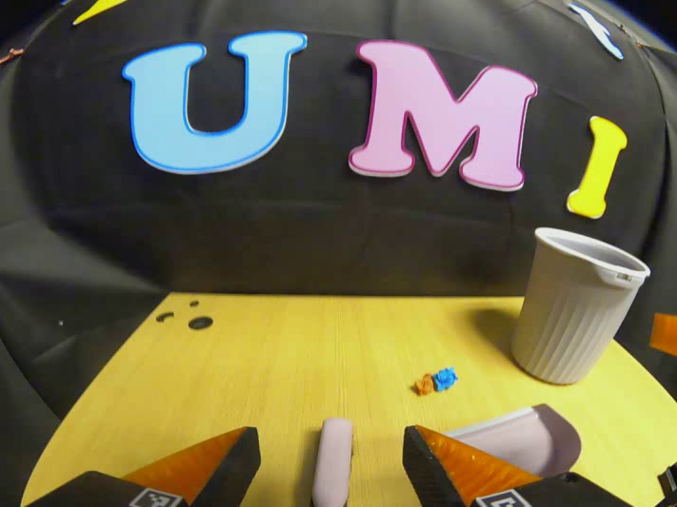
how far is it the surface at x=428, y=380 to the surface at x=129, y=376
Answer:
about 49.7 centimetres
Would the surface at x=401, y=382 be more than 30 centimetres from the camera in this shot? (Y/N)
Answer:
Y
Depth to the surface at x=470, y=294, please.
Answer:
about 66.7 centimetres
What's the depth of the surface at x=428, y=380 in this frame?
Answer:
about 41.4 centimetres
